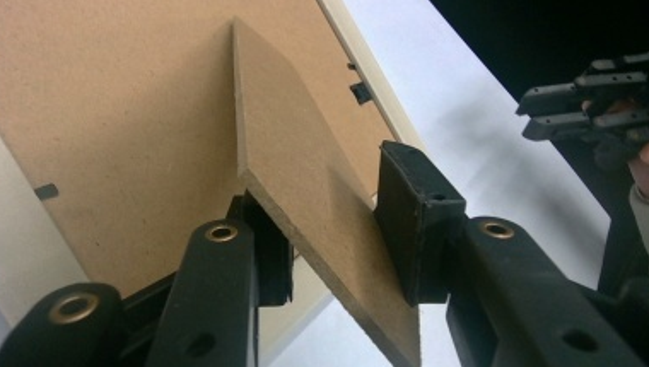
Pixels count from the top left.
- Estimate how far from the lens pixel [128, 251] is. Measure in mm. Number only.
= 143
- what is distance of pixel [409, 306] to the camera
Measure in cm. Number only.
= 9.0
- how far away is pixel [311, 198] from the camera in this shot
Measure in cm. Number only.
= 9.3
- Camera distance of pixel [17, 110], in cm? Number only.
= 14.1
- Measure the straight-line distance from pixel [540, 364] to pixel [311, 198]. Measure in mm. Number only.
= 58
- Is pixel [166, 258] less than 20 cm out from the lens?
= Yes.
